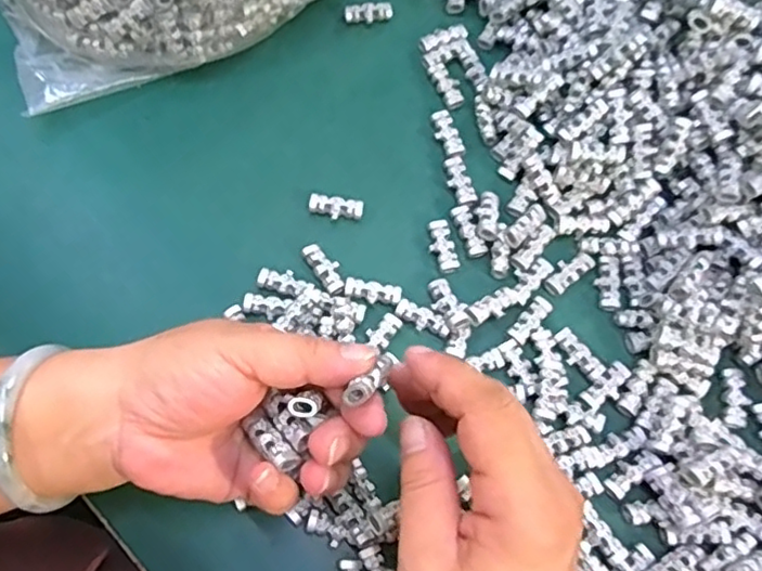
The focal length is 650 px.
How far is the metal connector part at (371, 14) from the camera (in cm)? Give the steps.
Endpoints: (343, 13), (393, 13)
Real size ~ 3.2 cm
Size in pixels = 393 - 343 = 50 px
Distance from the camera = focal length * real size / size in pixels = 650 * 3.2 / 50 = 41.6 cm
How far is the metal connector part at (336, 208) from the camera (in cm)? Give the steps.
Endpoints: (307, 204), (363, 212)
Real size ~ 3.1 cm
Size in pixels = sqrt((363 - 307)**2 + (212 - 204)**2) = 57 px
Distance from the camera = focal length * real size / size in pixels = 650 * 3.1 / 57 = 35.4 cm
